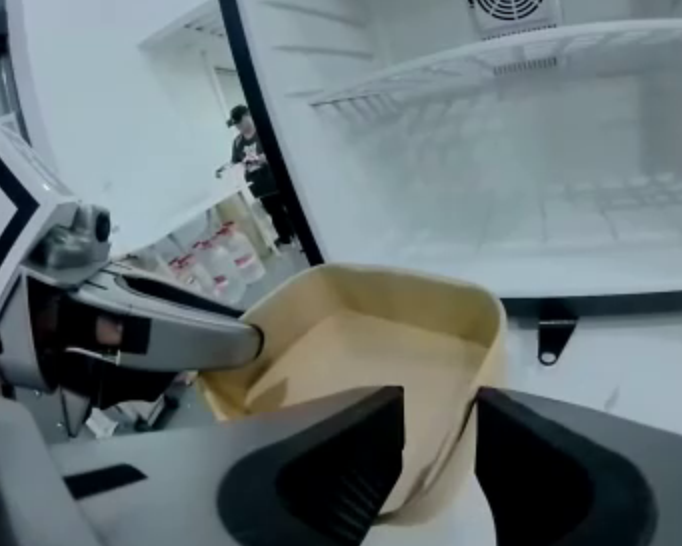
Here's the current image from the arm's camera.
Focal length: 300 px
What's the distance to the mini fridge @ (597,139) from the camera position? Report lengths in centimeters.
Answer:
24.4 centimetres
Say the depth of the spot at (297,185). Report lengths in centimeters.
Answer:
25.4 centimetres
I need the actual distance from the mini fridge @ (597,139) to the spot at (415,353), not the on-screen one. Report lengths in centimeters.
Answer:
32.8 centimetres
The spot at (645,343) is how far from the camera? Report lengths in centimeters.
Answer:
15.1 centimetres
Measured from the camera, is the spot at (183,81) farther than the spot at (587,331)? True or false?
Answer:
True
Give me the range from the camera to the spot at (415,353). Report lengths in centimeters.
Answer:
16.5 centimetres
Straight-line distance, the spot at (587,331) to the spot at (297,185)? Report lengths in centimeters.
Answer:
26.9 centimetres
How far off is the spot at (311,199) from whoever took this picture? Report lengths in centimeters.
Answer:
26.1 centimetres
